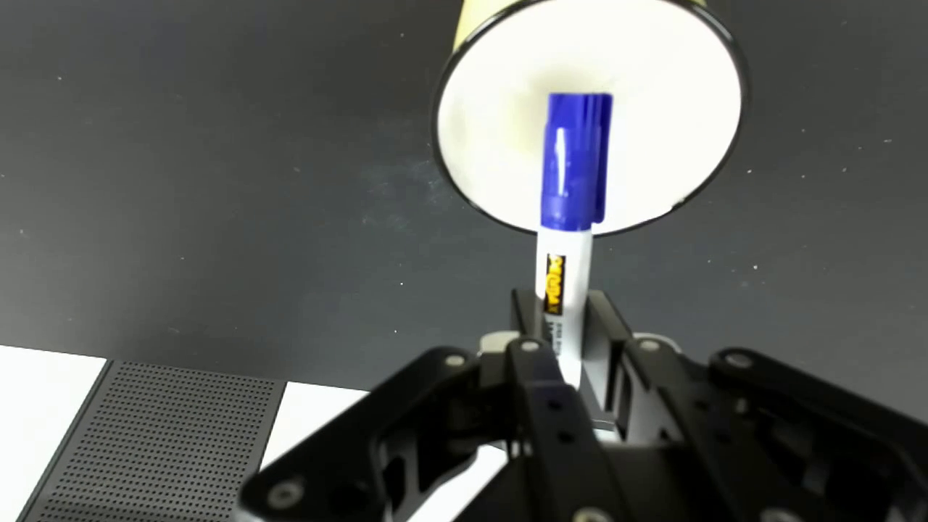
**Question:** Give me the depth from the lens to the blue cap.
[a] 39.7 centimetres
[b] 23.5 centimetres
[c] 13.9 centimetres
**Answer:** c

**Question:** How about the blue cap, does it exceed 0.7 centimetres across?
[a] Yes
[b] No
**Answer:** a

